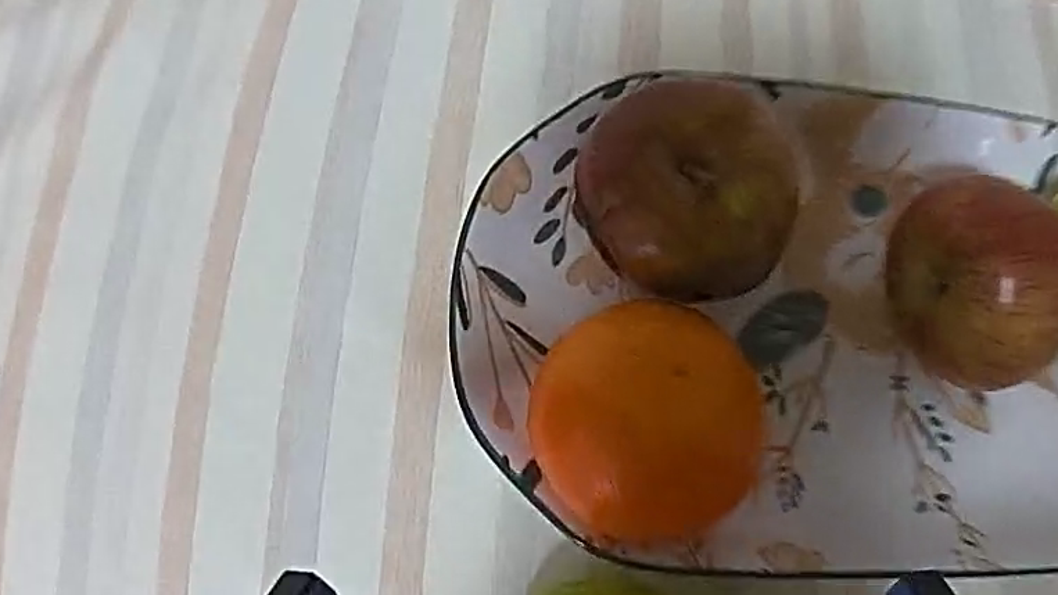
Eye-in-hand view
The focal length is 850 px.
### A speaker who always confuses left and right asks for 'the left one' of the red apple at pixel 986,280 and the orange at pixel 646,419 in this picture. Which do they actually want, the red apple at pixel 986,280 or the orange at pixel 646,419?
the red apple

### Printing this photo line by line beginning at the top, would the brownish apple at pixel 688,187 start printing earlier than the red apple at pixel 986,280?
yes

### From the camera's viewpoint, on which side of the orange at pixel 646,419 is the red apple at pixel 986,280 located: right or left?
right

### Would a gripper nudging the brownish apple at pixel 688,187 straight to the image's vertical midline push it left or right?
left

